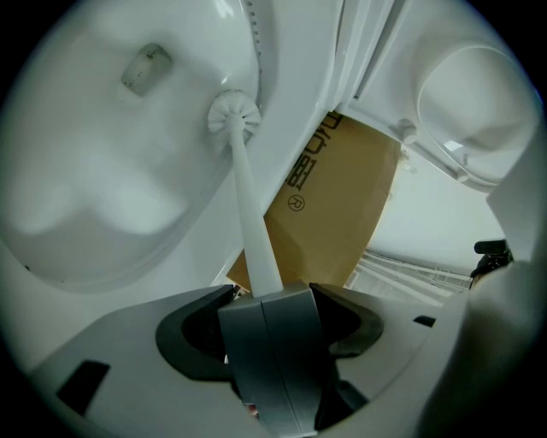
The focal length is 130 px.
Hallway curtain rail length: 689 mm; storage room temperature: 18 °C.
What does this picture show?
A gripper is holding a white round-headed brush against the inside of a white basin-like fixture, with a brown cardboard piece nearby.
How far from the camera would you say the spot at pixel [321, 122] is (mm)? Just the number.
260
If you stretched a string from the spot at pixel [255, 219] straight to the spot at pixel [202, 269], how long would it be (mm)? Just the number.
141
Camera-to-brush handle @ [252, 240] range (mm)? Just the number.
106
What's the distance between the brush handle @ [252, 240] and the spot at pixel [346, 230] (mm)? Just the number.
235
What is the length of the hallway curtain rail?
The hallway curtain rail is 689 mm long.
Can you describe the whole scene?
A wide-angle view looks past a grey and black gripper holding a white brush, whose round bristled head is inside a large, smooth white basin. To the right of the brush lies brown cardboard with dark printing on it. Farther right are a round white container and other white surfaces, and the corners of the picture are black.
